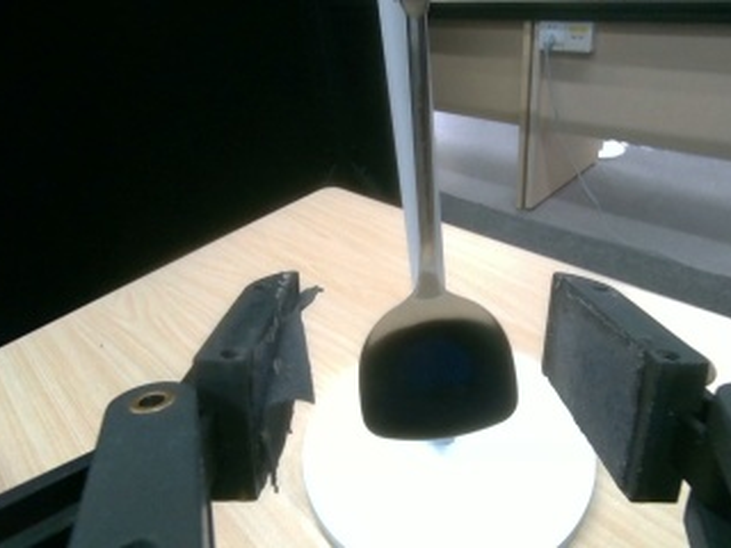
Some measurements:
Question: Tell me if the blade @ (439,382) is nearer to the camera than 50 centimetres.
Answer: Yes.

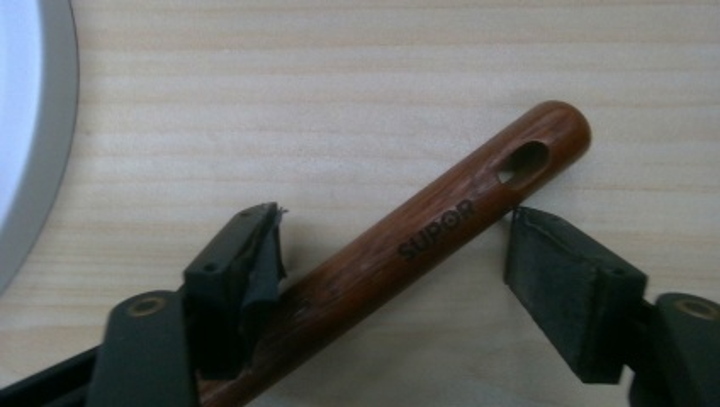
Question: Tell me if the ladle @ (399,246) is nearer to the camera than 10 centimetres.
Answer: Yes.

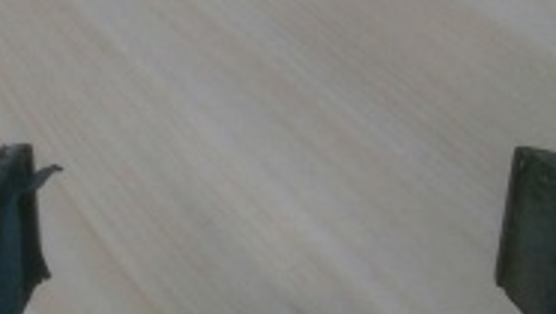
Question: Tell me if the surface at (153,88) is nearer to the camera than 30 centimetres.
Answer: Yes.

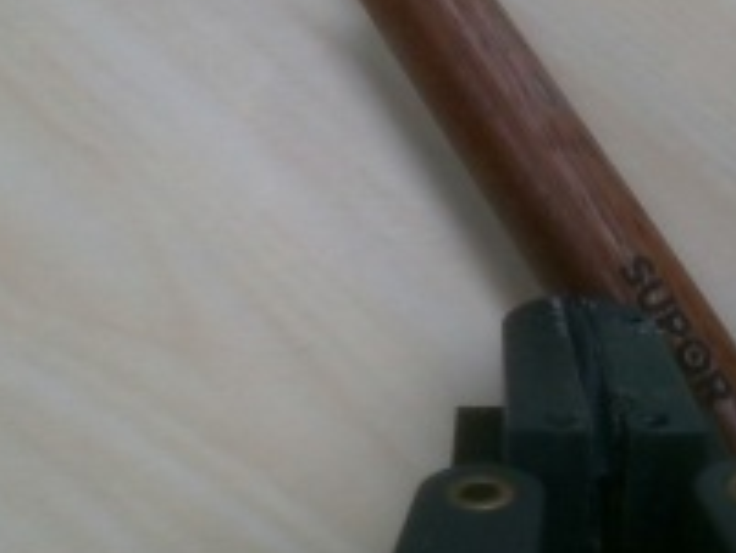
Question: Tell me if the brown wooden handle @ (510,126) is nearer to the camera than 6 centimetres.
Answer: No.

